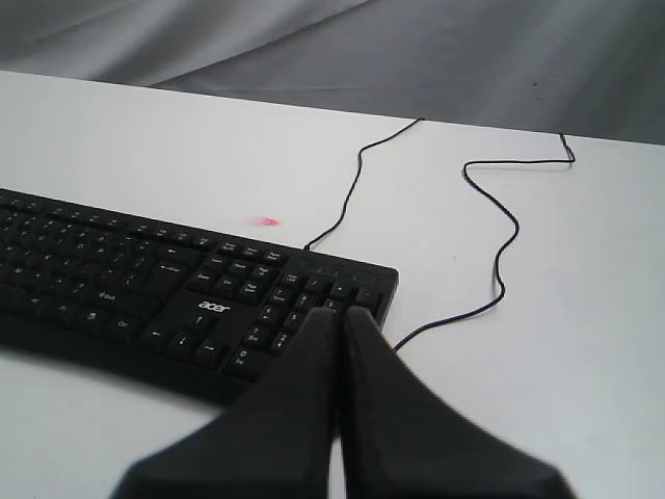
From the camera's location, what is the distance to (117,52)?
4.418 feet

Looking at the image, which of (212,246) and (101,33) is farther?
(101,33)

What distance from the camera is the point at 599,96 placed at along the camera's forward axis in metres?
1.12

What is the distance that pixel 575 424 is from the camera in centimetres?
30.5

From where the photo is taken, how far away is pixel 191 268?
0.37 metres

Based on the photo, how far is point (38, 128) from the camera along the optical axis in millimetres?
658

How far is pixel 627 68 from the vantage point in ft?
3.53

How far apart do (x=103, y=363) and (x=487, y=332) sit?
258 millimetres

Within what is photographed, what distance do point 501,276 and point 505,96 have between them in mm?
860

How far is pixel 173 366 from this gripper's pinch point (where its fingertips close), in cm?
21.7

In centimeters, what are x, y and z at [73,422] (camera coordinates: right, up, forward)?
(-15.1, -11.4, 30.2)

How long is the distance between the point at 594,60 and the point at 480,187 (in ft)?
2.42

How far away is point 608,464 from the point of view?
0.28 meters

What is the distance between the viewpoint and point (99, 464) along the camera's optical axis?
0.922ft

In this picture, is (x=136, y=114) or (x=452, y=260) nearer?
(x=452, y=260)

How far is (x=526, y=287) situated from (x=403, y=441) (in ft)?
1.23

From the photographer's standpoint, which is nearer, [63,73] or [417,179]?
[417,179]

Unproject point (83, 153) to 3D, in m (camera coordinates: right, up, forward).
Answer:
(-0.288, 0.087, 0.599)

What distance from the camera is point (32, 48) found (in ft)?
4.59

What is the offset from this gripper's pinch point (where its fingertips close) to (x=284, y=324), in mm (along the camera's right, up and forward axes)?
(-32, -28, 206)

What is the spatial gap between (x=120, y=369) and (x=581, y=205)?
0.44 meters

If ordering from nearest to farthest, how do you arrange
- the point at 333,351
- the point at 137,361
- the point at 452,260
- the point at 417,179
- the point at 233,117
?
the point at 333,351, the point at 137,361, the point at 452,260, the point at 417,179, the point at 233,117

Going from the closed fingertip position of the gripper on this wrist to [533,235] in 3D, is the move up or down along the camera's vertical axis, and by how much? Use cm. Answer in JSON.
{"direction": "up", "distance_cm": 2.7}

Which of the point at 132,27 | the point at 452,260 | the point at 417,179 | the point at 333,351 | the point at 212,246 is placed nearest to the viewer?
the point at 333,351

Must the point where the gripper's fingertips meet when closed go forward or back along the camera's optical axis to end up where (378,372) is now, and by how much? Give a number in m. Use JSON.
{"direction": "back", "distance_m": 0.035}

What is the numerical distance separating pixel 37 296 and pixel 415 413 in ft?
1.18

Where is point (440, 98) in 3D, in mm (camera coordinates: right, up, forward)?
(255, 306, 1208)
